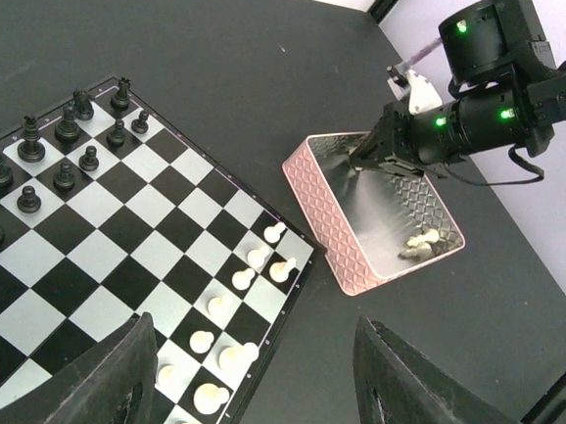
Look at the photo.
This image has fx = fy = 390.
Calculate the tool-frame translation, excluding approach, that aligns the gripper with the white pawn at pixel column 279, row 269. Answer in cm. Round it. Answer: It's 2 centimetres right and 13 centimetres down.
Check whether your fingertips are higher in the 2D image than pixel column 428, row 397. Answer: Yes.
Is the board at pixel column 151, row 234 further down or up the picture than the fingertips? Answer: In the picture, the board at pixel column 151, row 234 appears further up.
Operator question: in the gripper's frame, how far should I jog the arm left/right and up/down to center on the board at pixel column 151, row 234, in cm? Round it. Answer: Shift 9 centimetres left and 8 centimetres down.
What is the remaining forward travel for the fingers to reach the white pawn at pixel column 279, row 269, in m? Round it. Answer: Roughly 0.21 metres ahead of the tips.
